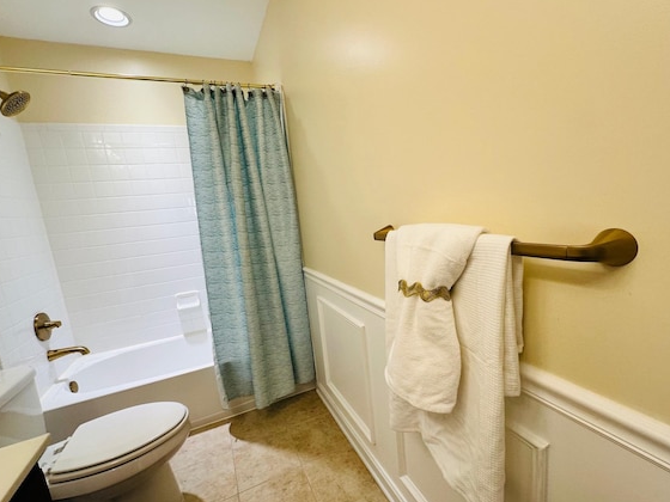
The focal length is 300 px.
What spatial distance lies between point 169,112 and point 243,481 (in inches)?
91.8

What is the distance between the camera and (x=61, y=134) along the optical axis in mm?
1982

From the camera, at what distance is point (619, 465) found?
44cm

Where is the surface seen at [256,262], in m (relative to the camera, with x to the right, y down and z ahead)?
(-0.44, 0.07, 1.69)

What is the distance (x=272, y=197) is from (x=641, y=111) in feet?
4.90

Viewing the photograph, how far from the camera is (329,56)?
1168 mm

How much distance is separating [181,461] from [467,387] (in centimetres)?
158

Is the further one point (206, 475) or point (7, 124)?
point (7, 124)

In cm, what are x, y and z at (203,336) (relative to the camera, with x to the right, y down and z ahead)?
(-100, 67, 230)

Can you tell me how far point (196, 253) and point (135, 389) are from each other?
1016 millimetres

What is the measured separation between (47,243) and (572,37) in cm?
267

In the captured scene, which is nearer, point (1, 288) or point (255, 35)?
point (1, 288)

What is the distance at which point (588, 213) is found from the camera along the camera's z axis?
1.46ft

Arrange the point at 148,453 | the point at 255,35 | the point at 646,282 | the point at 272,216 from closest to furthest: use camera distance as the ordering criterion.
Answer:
the point at 646,282, the point at 148,453, the point at 272,216, the point at 255,35

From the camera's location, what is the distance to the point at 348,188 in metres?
1.17

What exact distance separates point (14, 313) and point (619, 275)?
7.60 feet

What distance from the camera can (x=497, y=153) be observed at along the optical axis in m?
0.57

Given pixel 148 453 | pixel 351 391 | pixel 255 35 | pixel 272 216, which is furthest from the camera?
pixel 255 35

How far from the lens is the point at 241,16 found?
1.85 m

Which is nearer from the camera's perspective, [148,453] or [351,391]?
[148,453]

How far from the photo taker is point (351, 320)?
4.09 feet

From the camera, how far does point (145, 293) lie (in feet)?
7.24

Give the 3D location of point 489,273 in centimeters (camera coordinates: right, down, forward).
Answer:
(28, 4, 52)
